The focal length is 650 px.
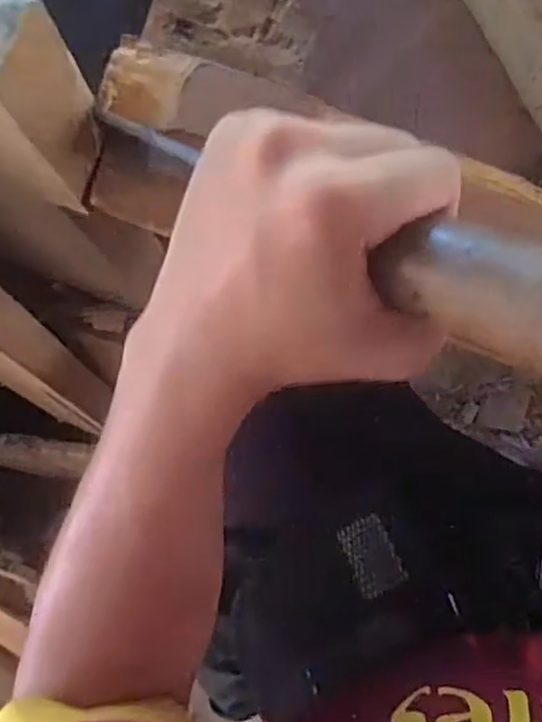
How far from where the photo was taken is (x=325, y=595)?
1.376ft

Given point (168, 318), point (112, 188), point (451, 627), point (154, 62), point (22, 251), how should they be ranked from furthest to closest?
1. point (22, 251)
2. point (451, 627)
3. point (112, 188)
4. point (154, 62)
5. point (168, 318)

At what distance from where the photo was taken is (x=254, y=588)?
439mm

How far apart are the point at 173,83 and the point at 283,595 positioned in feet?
1.018

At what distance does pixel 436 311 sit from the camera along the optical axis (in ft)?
0.588

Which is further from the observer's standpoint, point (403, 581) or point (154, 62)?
point (403, 581)

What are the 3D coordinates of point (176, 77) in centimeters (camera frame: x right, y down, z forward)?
(-3.8, -11.9, 27.6)

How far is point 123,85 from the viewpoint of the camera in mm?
280

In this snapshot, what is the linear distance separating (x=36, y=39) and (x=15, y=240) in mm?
207

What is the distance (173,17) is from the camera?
11.89 inches

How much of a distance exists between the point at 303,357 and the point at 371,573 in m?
0.260

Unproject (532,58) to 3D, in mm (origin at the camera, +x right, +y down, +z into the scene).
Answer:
(111, -128, 258)

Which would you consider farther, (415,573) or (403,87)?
(415,573)

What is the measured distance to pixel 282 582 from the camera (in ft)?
1.421

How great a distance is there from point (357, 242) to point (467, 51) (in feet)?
0.565

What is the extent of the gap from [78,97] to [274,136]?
0.132 m

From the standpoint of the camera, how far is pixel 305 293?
185 mm

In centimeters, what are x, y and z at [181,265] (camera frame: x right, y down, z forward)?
(-2.8, -3.2, 22.0)

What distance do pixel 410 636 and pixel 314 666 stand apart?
0.060 meters

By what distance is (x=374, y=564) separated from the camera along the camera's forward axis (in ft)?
1.373

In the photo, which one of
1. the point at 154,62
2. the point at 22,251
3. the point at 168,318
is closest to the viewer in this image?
the point at 168,318

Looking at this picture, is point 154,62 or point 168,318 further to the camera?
point 154,62

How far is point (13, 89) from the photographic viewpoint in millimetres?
233
